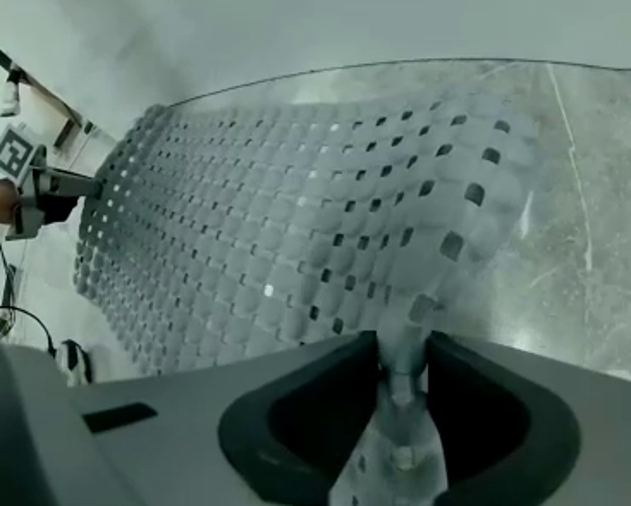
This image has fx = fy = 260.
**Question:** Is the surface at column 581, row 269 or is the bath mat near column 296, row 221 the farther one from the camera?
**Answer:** The bath mat near column 296, row 221

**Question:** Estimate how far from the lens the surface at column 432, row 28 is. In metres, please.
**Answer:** Roughly 0.168 m

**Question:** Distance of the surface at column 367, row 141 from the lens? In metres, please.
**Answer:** Roughly 0.194 m

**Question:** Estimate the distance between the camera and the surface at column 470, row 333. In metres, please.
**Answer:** Roughly 0.139 m

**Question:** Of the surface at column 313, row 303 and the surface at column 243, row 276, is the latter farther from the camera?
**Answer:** Yes

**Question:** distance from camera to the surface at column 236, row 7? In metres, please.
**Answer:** Roughly 0.224 m

